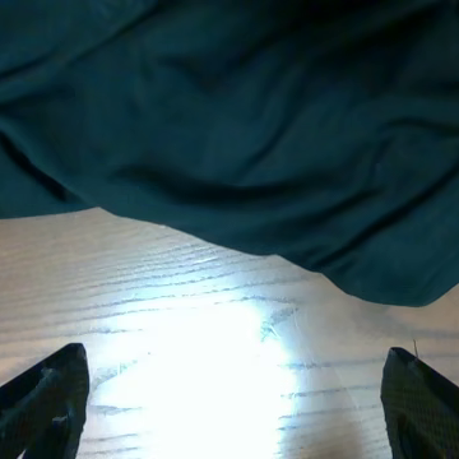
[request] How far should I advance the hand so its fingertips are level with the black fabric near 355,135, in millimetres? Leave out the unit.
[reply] 215
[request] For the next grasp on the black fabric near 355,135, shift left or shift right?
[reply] right
